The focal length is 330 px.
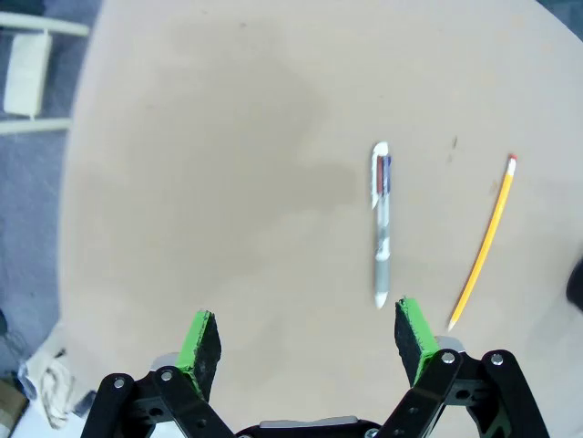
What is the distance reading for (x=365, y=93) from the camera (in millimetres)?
234

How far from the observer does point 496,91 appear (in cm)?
22.8

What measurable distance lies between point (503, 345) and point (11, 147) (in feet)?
5.689

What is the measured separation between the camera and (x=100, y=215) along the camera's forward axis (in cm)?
26.7

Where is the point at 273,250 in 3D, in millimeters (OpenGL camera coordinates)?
(-14, -23, -276)

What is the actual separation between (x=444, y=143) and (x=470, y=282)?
13.6cm

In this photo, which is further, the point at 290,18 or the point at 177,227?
the point at 177,227

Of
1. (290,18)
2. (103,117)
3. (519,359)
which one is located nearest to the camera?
(290,18)

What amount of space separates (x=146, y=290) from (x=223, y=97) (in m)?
0.191

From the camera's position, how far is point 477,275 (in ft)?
0.914

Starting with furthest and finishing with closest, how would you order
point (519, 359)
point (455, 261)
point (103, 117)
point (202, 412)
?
point (519, 359) → point (455, 261) → point (103, 117) → point (202, 412)

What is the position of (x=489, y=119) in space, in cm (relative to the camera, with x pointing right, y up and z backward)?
(16.9, 8.8, -23.6)

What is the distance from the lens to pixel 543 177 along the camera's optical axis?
25.0 centimetres

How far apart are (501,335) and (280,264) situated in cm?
27.1

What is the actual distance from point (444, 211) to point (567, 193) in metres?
0.156

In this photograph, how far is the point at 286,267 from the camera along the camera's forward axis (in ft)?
0.923

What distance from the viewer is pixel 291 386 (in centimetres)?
33.1

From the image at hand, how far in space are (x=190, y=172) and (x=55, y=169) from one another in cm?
123.1

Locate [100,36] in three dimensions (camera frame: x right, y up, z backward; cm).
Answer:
(-16.2, 15.8, -21.6)

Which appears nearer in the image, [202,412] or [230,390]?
[202,412]

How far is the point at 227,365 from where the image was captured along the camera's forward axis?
0.322m

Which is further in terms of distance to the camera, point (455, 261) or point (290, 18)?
point (455, 261)

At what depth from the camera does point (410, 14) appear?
0.692 feet
